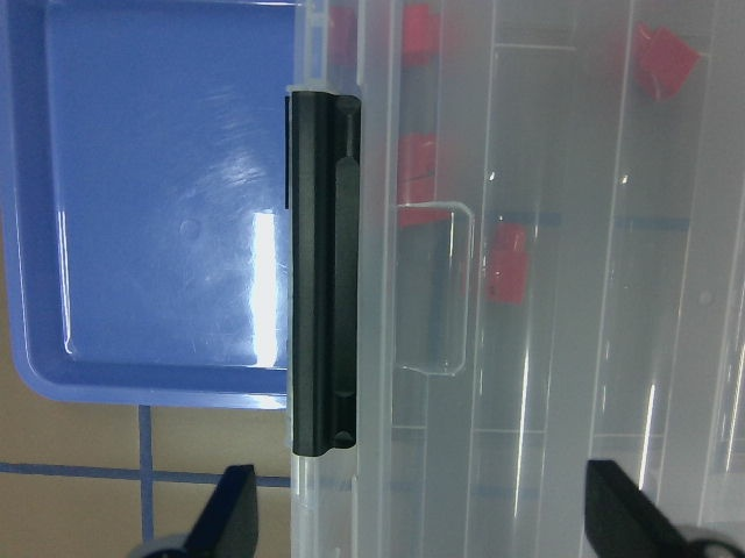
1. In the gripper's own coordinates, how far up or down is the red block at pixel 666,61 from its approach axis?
You'd move 188 millimetres up.
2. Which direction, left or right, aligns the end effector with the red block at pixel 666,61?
Right, as far as I can tell.
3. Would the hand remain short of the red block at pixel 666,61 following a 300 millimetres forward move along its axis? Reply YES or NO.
NO.
